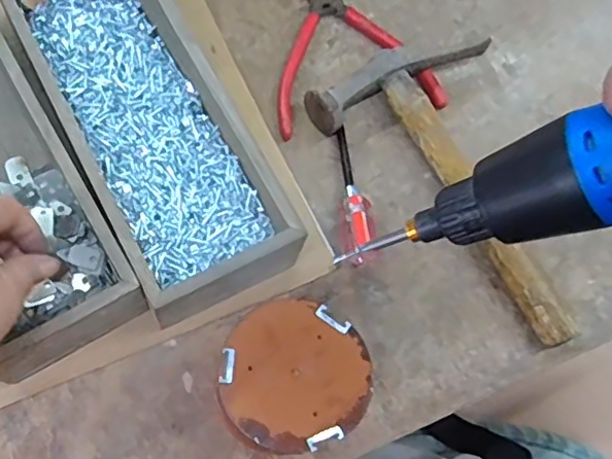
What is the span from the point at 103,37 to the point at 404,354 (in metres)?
0.30

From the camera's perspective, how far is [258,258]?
0.36m

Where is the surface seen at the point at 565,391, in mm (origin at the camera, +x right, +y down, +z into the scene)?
(196, 129, 507)

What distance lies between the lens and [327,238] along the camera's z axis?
1.435 feet

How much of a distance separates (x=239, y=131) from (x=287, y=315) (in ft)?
0.41

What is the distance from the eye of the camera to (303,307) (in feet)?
1.06

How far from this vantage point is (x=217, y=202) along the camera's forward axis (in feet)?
1.28

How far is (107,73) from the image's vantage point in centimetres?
42.0

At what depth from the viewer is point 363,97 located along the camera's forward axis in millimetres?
472

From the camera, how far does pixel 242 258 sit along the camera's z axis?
1.157ft

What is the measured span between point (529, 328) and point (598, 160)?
0.26m

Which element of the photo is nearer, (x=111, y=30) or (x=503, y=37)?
(x=111, y=30)

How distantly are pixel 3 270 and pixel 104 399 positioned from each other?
138 mm

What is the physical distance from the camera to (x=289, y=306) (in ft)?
1.06

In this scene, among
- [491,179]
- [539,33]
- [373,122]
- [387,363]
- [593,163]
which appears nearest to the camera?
[593,163]

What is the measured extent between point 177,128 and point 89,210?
0.310ft

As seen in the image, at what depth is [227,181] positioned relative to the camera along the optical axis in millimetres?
394

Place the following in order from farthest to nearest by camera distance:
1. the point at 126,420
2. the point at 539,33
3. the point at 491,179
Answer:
the point at 539,33, the point at 126,420, the point at 491,179

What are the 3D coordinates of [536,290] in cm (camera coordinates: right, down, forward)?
(14.8, 4.3, 43.5)

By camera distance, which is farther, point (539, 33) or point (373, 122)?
point (539, 33)

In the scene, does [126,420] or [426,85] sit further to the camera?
[426,85]

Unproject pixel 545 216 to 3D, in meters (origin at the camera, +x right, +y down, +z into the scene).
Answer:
(0.076, -0.003, 0.219)

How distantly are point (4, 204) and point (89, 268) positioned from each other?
0.10 metres
